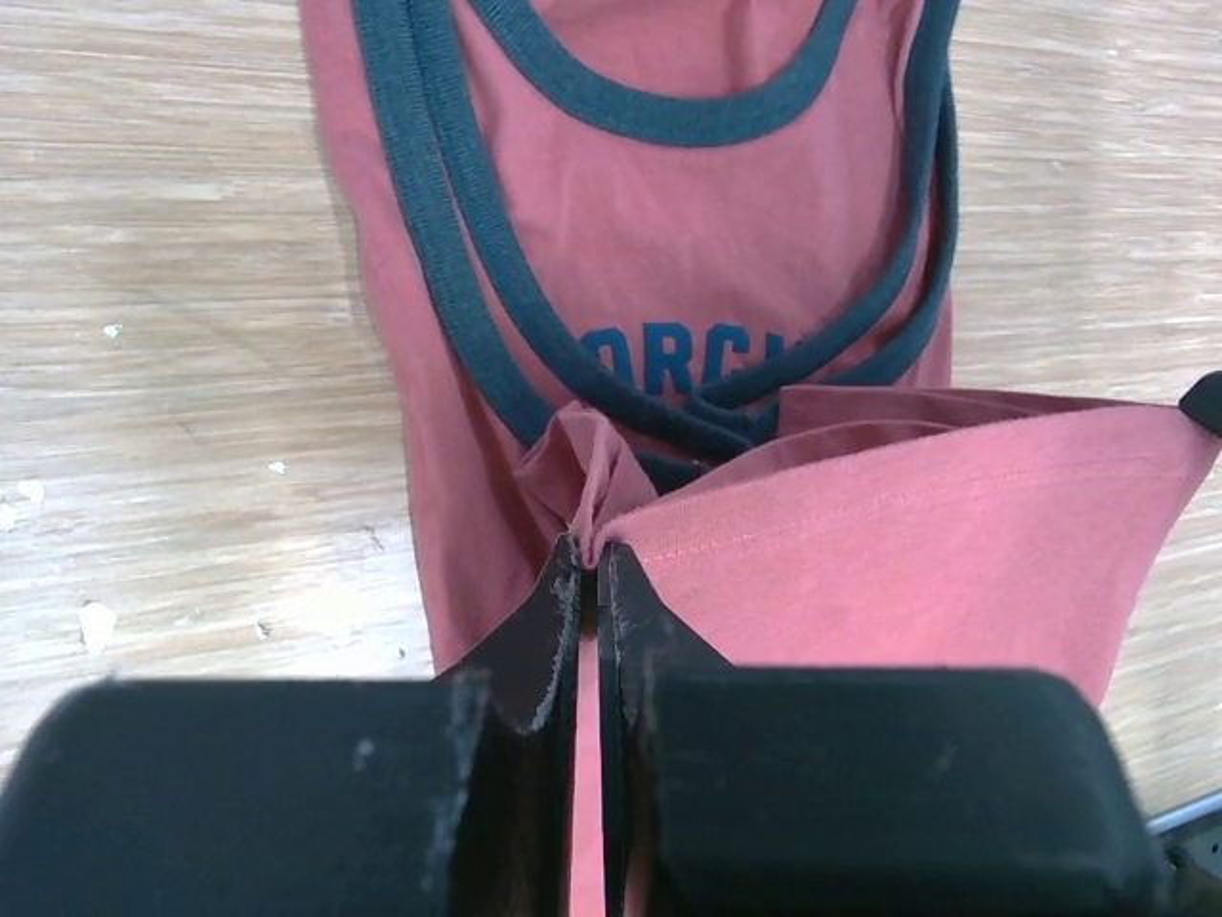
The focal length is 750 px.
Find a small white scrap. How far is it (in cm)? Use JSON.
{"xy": [100, 621], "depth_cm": 22.7}
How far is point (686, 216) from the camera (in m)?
0.275
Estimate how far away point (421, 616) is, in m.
0.263
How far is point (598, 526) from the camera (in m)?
0.149
